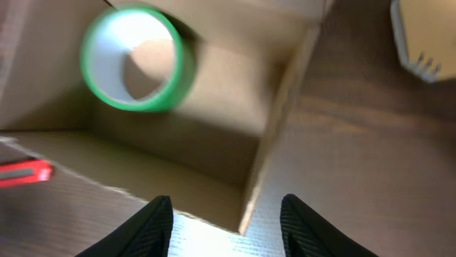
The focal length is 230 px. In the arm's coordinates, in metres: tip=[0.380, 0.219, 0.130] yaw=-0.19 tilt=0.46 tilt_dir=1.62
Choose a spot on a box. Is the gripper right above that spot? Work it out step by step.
Box: pixel (187, 153)
Going straight down, the gripper lands at: (242, 165)
Offset right in the image: about -0.056 m
Offset up in the image: about 0.012 m
Image right, in the arm's axes = (cos(yaw), sin(yaw)) = (cos(-0.19), sin(-0.19)) = (0.982, -0.189)
Image up, in the arm's axes = (-sin(yaw), cos(yaw)) = (0.189, 0.982)
Move = offset right * image right + offset up * image up = -0.056 * (0.982, -0.189) + 0.012 * (0.189, 0.982) = (-0.053, 0.022) m
Target = tip + move = (0.380, 0.219) + (-0.053, 0.022) = (0.327, 0.241) m
Distance to move = sqrt((-0.053)^2 + 0.022^2) = 0.057 m
Lined up (within 0.02 m)? 0.057 >= 0.02, so no
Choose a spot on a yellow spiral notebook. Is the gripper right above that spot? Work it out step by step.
Yellow spiral notebook: pixel (423, 18)
Going straight down, the gripper lands at: (242, 165)
Offset right in the image: about 0.152 m
Offset up in the image: about 0.129 m
Image right, in the arm's axes = (cos(yaw), sin(yaw)) = (cos(-0.19), sin(-0.19)) = (0.982, -0.189)
Image up, in the arm's axes = (-sin(yaw), cos(yaw)) = (0.189, 0.982)
Move = offset right * image right + offset up * image up = 0.152 * (0.982, -0.189) + 0.129 * (0.189, 0.982) = (0.174, 0.098) m
Target = tip + move = (0.380, 0.219) + (0.174, 0.098) = (0.554, 0.317) m
Distance to move = sqrt(0.174^2 + 0.098^2) = 0.200 m
Lined up (within 0.02 m)? 0.200 >= 0.02, so no
